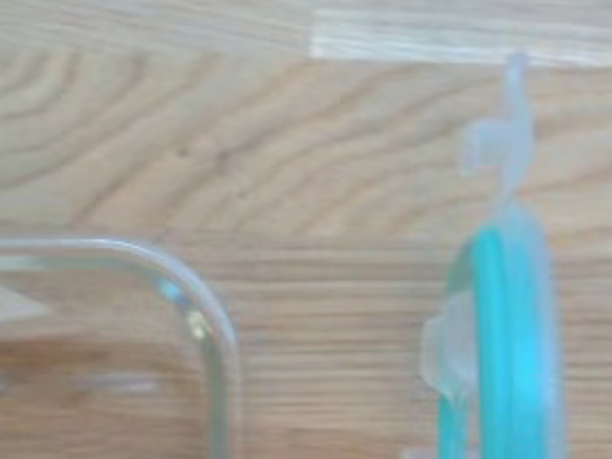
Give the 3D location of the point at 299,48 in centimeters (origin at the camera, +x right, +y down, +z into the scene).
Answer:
(-0.2, -5.1, 36.6)

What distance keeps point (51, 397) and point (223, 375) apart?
0.154ft

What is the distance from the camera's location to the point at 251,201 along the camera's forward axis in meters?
0.359

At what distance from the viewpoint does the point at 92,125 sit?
1.204ft

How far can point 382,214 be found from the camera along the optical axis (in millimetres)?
355

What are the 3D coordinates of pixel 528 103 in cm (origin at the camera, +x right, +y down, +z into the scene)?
(6.0, -3.4, 35.7)

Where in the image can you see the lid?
(495, 433)

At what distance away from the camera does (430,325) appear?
1.137 ft

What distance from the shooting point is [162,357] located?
351mm

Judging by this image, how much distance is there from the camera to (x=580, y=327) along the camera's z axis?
34.5 centimetres

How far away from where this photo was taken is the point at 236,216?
35.8cm

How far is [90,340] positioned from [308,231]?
0.217ft

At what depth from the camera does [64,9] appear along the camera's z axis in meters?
0.375

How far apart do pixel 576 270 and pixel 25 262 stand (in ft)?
0.487

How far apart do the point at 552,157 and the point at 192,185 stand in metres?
0.097
